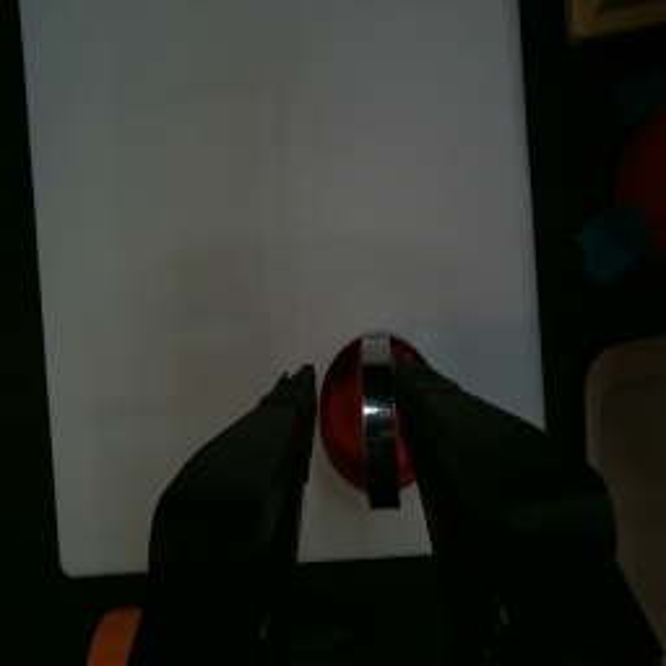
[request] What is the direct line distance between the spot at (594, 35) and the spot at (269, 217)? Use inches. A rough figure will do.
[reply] 6
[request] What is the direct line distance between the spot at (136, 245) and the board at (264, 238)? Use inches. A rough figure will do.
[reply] 3
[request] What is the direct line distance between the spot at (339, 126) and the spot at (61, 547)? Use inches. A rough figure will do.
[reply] 9
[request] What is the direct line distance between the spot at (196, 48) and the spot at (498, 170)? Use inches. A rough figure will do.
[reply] 6
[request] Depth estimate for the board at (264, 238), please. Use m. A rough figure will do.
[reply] 0.21
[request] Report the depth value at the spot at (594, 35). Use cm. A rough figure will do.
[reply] 18
